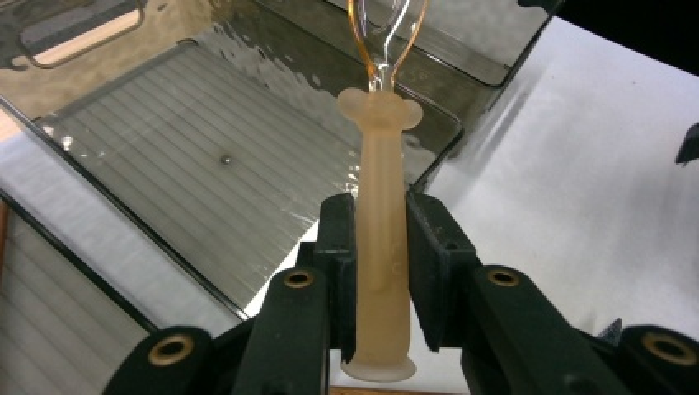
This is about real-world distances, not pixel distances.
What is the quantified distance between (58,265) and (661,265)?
40.4cm

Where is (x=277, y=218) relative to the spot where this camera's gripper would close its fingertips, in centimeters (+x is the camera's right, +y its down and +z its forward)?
(-5.8, 0.6, 12.8)

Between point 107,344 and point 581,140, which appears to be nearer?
point 107,344

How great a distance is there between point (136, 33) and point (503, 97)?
0.324 m

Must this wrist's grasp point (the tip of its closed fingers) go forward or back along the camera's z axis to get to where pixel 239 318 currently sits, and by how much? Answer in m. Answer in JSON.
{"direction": "forward", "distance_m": 0.093}

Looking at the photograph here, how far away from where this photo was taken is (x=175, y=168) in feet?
0.829

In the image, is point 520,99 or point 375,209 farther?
point 520,99

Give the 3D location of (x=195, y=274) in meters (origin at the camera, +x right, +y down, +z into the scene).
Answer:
(-0.094, 0.047, 0.218)

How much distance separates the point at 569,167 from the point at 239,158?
0.883 ft

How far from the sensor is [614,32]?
0.437 meters

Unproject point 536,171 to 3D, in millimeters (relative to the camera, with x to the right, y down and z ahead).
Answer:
(154, -21, 293)

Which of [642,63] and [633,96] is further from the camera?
[642,63]

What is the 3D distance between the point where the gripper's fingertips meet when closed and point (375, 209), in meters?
0.029

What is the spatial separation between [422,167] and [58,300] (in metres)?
0.233

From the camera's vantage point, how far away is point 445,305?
71mm

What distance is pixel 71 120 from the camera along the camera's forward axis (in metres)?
0.264

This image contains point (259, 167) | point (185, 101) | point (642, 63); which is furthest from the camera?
point (642, 63)

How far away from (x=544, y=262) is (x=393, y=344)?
210 mm

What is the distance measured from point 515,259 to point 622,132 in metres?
0.192

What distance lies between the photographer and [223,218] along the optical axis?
0.778 ft

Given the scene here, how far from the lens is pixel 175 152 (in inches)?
10.22

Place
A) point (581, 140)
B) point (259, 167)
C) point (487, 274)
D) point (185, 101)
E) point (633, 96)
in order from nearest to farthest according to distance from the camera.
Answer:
point (487, 274) < point (259, 167) < point (185, 101) < point (581, 140) < point (633, 96)

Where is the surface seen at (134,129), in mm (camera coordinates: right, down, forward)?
(-161, -52, 266)

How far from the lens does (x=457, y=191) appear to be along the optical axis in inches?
10.75

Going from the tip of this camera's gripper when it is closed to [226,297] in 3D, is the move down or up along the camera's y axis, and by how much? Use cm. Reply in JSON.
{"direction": "down", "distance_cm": 5.2}

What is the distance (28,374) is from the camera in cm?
18.0

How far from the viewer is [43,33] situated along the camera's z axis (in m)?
0.238
